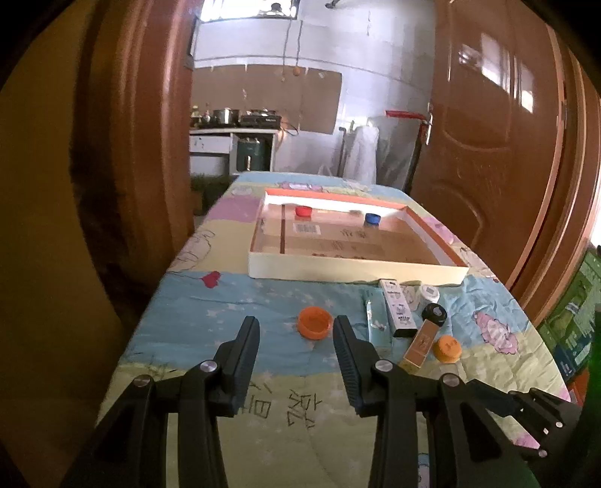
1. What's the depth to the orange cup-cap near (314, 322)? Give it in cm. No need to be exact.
20
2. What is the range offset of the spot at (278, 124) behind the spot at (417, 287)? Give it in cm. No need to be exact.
121
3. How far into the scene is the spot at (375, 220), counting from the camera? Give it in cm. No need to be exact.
40
